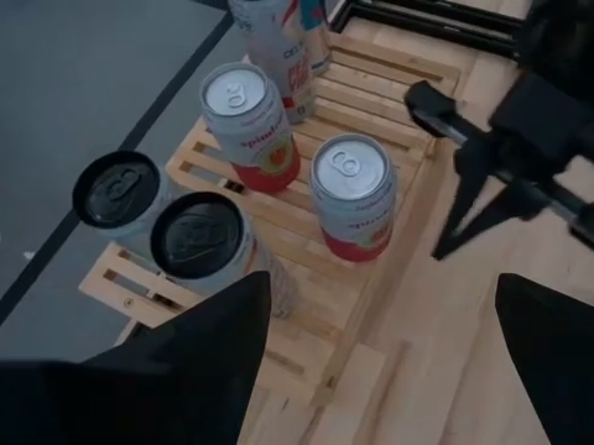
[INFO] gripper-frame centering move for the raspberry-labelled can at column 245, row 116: 9.6 cm left; 3.0 cm up
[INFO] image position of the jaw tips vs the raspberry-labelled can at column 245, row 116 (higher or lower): lower
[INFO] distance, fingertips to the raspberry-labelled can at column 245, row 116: 24.3 cm
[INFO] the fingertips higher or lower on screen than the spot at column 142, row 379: higher
